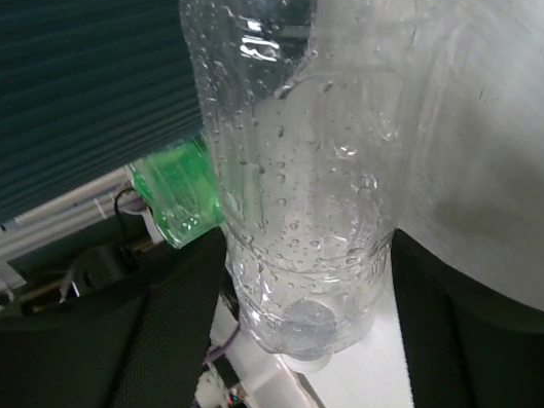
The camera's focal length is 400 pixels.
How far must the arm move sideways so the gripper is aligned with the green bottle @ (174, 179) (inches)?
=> 4.2 in to the left, more or less.
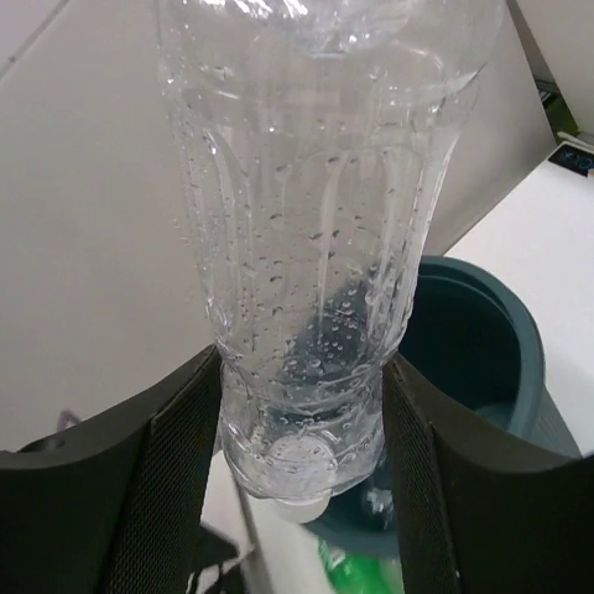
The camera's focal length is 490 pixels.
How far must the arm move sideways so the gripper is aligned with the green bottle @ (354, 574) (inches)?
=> 1.5 in to the right, more or less.
